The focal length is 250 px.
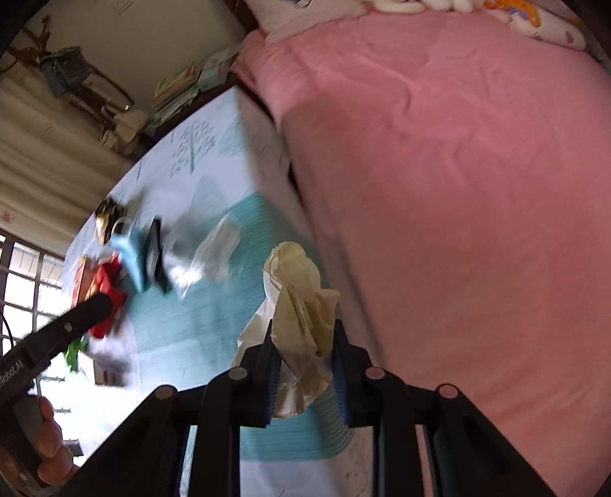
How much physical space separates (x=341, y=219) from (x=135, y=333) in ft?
1.02

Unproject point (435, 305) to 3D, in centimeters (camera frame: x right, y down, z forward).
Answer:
(15.7, 6.7, 26.1)

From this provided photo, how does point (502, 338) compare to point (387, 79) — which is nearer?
point (502, 338)

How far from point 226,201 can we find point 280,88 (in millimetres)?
417

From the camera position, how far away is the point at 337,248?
1.069ft

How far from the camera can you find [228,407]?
0.06m

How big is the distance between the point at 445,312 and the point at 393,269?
0.09 meters

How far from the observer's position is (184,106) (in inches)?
30.50

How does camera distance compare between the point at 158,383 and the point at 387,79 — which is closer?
the point at 158,383

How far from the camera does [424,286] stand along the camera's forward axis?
0.27 m

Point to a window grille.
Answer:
(19, 278)

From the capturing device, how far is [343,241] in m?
0.33

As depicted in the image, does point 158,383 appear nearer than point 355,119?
Yes

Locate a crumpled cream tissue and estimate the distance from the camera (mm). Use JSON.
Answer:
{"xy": [299, 307], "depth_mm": 103}

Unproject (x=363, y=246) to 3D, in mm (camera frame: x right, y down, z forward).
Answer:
(76, -3, 313)

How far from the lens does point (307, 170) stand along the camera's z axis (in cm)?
38.1

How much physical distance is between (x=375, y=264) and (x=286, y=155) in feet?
0.79

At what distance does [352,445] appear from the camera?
5.58 inches

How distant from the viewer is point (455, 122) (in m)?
0.32
